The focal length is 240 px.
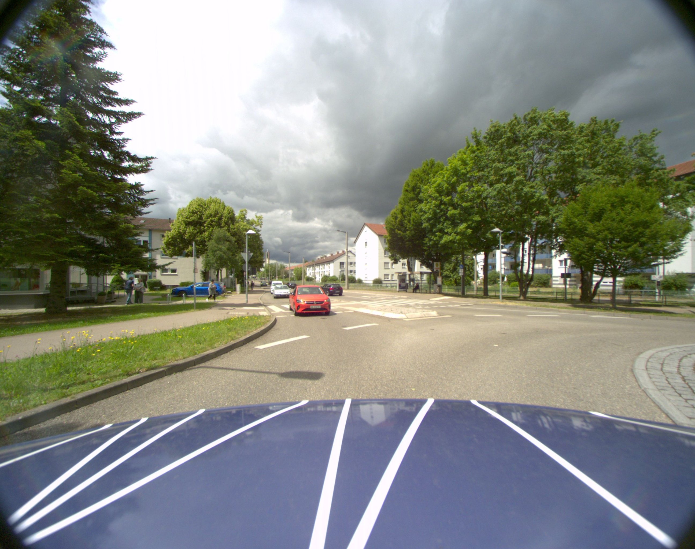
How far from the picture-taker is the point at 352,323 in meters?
9.40

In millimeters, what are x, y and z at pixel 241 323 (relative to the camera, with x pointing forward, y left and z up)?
(8962, 3927, -1683)

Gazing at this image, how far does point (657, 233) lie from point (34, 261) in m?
25.7

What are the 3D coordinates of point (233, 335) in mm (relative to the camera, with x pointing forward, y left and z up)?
(6973, 3301, -1654)

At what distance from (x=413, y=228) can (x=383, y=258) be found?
31.7 m

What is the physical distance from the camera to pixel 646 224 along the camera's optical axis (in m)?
11.6

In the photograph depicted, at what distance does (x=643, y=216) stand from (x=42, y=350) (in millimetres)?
22315

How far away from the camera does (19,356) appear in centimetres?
516

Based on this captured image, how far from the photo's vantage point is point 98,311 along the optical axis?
42.5 feet

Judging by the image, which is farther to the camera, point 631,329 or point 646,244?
point 646,244

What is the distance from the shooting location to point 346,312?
1348 cm

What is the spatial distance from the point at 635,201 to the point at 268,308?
20390mm

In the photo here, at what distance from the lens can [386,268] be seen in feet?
184

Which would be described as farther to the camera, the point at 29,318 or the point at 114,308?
the point at 114,308

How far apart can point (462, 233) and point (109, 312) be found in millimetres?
23172

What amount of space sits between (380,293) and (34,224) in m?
24.6

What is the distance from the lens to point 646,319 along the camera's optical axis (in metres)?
11.4

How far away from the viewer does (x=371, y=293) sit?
97.3 feet

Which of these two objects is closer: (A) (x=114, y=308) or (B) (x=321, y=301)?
(B) (x=321, y=301)

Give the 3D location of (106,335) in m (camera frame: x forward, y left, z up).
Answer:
(7.12, 7.06, -1.70)

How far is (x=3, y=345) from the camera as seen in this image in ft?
19.3

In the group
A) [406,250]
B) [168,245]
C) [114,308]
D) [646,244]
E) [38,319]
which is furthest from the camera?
[168,245]

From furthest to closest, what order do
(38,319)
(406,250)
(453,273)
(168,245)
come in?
(453,273), (168,245), (406,250), (38,319)
